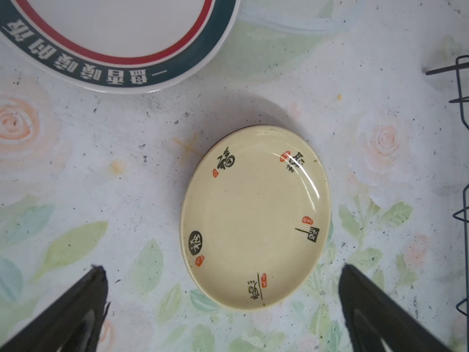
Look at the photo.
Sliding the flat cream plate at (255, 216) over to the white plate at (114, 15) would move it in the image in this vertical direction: up.
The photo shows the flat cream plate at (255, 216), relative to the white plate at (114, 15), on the right.
